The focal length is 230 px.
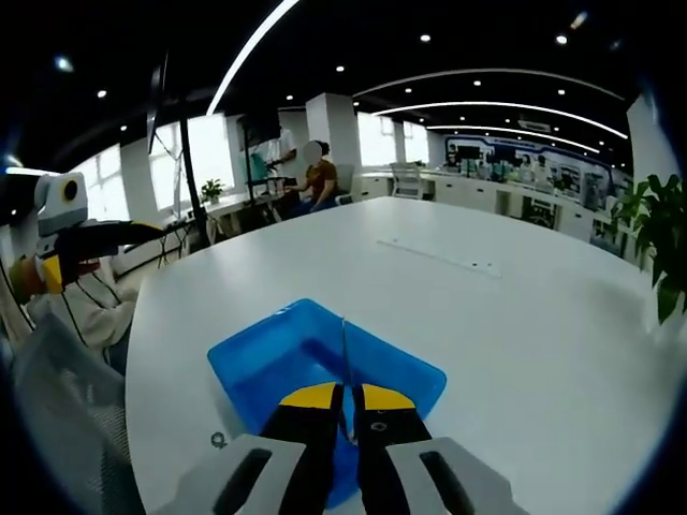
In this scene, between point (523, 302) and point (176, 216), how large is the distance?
1.00m

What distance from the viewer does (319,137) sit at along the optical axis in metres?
3.45

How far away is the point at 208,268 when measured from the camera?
0.48 meters

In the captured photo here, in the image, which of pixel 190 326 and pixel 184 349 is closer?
pixel 184 349

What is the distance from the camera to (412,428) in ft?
0.20

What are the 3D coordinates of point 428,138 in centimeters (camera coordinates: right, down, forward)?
(241.6, -398.6, 547.9)

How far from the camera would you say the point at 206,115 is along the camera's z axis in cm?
271.2

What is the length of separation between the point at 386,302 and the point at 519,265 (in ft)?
1.02

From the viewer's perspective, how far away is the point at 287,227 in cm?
73.3

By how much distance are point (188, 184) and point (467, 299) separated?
38.41 inches

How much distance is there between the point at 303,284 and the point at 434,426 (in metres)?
0.29

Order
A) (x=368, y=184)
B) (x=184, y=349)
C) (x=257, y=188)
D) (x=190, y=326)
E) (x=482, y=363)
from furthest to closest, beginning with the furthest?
1. (x=368, y=184)
2. (x=257, y=188)
3. (x=190, y=326)
4. (x=184, y=349)
5. (x=482, y=363)

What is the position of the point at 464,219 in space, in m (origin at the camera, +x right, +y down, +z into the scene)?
(0.403, -0.189, 0.686)

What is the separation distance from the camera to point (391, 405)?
7.9 centimetres

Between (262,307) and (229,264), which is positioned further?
(229,264)

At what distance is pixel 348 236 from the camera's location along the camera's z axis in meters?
0.58

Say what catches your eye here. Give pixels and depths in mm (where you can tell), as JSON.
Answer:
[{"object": "container", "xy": [289, 354], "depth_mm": 231}, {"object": "tweezers", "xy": [346, 354]}, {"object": "table", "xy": [344, 252], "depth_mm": 487}]

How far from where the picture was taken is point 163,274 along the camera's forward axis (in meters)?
0.49
